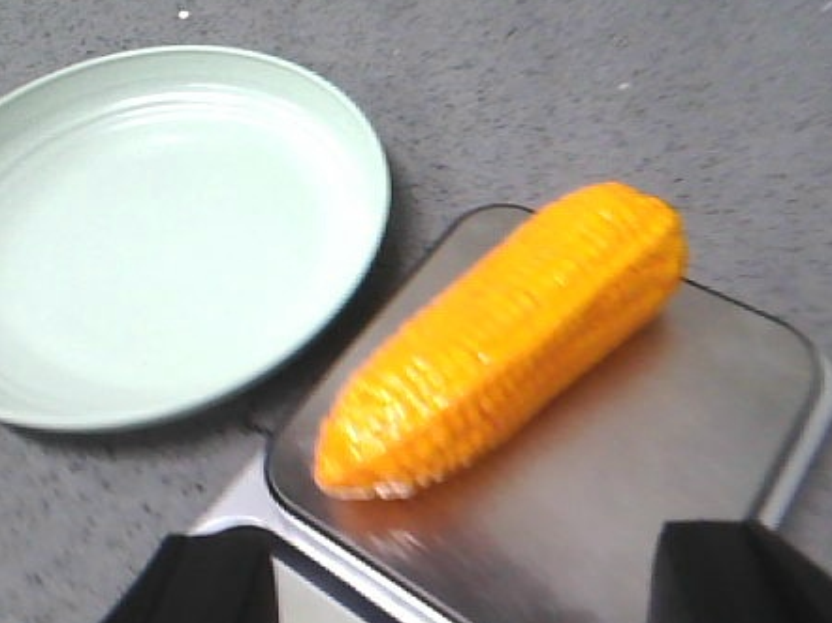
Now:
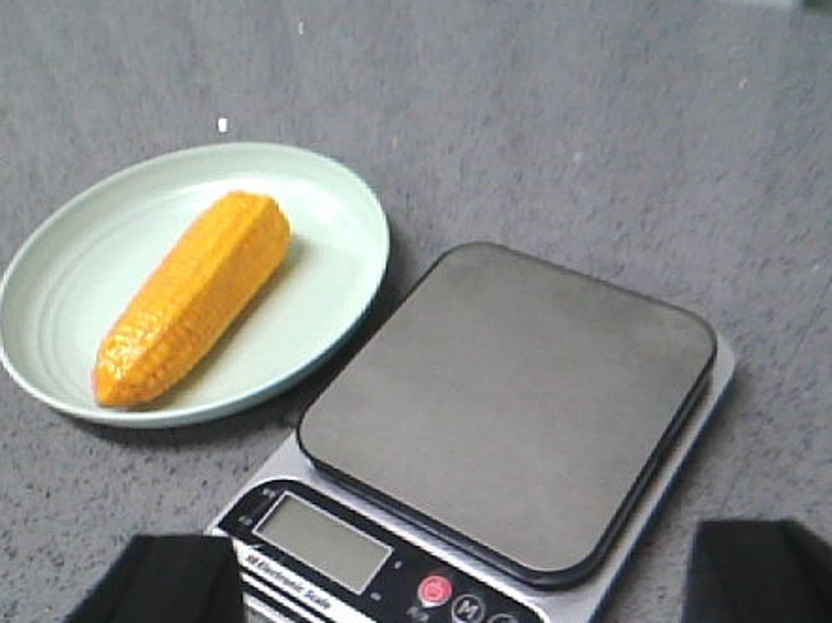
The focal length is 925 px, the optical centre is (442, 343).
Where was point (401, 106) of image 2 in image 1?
[407, 6]
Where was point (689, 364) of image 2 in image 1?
[785, 396]
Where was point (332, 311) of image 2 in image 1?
[315, 280]
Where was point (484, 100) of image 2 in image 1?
[511, 5]
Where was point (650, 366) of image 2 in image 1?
[735, 395]
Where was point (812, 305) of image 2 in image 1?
out of view
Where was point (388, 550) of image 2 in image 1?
out of view
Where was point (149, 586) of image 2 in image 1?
on the gripper
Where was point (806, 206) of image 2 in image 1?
out of view
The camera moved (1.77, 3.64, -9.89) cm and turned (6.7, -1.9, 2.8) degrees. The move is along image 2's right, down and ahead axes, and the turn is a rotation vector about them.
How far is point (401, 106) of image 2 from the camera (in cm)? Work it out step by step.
Same point in image 1: (407, 6)
Lens distortion: small
Corrected for the turn = (407, 6) rotated by (-6.7, 1.9, -2.8) degrees = (425, 126)
Parallax in x = 425 - 401 = 24 px
Pixels from centre = 425 - 442 = -17 px
Depth = (focal length * move right - pixels from centre * move ahead) / parallax = (925 * 1.77 - (-17) * (-9.89)) / 24 = (1637.25 - 168.13) / 24 = 1469.12 / 24 = 61.2 cm
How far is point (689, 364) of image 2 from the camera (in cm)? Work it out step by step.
Same point in image 1: (785, 396)
Lens distortion: small
Corrected for the turn = (785, 396) rotated by (-6.7, 1.9, -2.8) degrees = (830, 489)
Parallax in x = 830 - 689 = 141 px
Pixels from centre = 830 - 442 = 388 px
Depth = (focal length * move right - pixels from centre * move ahead) / parallax = (925 * 1.77 - 388 * (-9.89)) / 141 = (1637.25 - (-3837.32)) / 141 = 5474.57 / 141 = 38.8 cm
